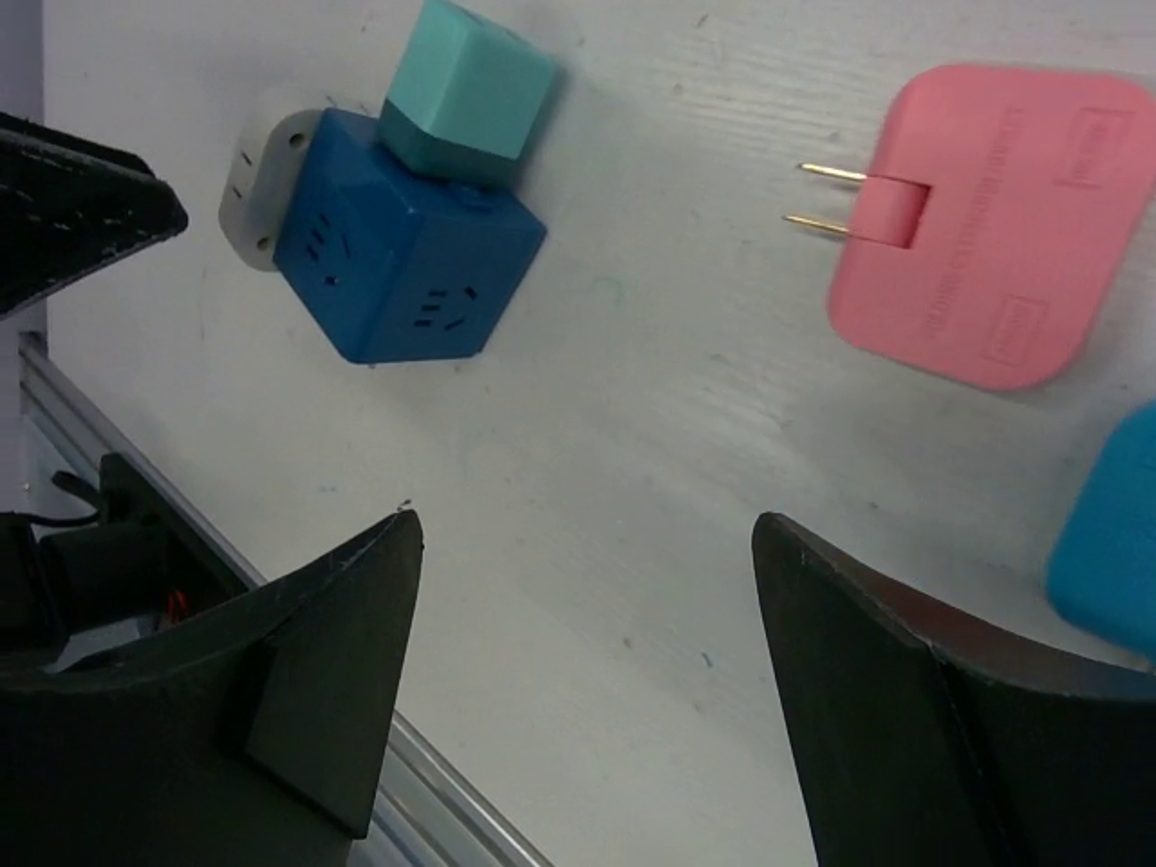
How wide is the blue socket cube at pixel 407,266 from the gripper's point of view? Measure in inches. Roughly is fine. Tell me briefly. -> Maybe 3in.
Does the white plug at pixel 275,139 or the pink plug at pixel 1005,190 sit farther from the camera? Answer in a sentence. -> My answer is the white plug.
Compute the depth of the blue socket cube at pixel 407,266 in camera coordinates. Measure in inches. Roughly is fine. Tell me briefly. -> About 8in.
